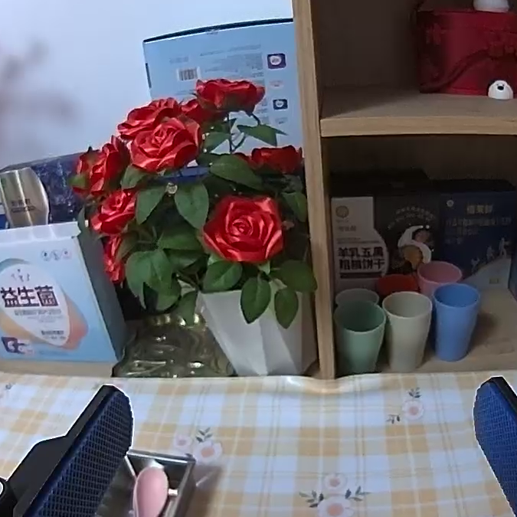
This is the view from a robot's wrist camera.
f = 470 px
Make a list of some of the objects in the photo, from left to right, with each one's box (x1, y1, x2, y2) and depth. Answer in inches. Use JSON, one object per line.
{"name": "red rose plant", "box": [73, 80, 316, 328], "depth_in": 17.9}
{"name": "white and blue box", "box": [142, 19, 303, 147], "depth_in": 27.8}
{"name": "plastic cup", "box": [334, 301, 387, 375], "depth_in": 25.9}
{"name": "plastic cup", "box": [375, 273, 419, 298], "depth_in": 29.4}
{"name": "plastic cup", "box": [382, 292, 434, 373], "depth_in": 26.8}
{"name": "plastic cup", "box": [417, 261, 463, 296], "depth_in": 28.5}
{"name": "plastic cup", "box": [433, 283, 481, 362], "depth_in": 27.2}

